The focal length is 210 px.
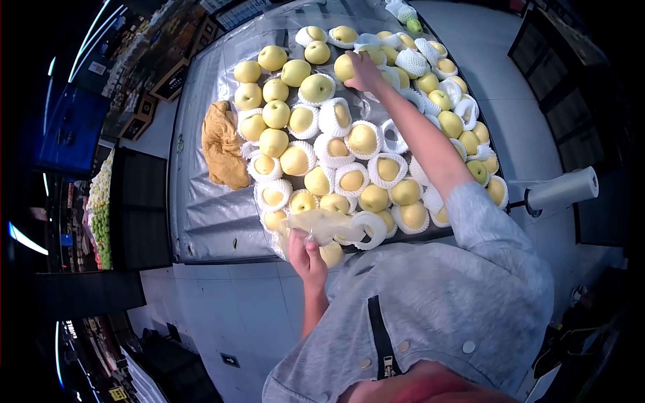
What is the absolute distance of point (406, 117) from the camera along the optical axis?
1.155 ft

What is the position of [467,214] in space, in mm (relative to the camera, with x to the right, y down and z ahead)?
(205, 9, 250)

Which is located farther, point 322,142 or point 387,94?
point 322,142

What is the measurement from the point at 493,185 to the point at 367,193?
40.9cm

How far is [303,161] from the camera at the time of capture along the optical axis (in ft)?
1.820

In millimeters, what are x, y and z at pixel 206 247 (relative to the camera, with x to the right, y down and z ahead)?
(-560, 180, 839)

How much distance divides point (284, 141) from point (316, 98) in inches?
5.86

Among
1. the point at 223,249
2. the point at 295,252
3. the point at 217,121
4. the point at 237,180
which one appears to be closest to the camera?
the point at 295,252

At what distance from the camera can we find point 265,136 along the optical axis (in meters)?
0.527

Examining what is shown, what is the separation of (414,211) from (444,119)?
0.956 ft

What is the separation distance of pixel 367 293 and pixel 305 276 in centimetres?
11.1

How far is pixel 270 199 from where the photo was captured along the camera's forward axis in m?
0.601

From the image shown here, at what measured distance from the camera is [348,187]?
58.0 cm

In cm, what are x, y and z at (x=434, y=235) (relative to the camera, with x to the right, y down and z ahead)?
(33.8, 8.4, 57.6)

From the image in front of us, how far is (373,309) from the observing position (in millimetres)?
266

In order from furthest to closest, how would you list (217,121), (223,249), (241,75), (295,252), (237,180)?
(223,249), (237,180), (217,121), (241,75), (295,252)

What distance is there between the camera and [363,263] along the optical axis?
52.1cm

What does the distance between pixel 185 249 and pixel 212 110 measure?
2.392ft

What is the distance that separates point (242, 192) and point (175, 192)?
584 mm

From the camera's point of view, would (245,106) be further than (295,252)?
Yes

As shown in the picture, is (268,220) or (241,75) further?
(268,220)

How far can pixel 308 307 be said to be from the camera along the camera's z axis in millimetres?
402

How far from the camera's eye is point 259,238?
761 millimetres
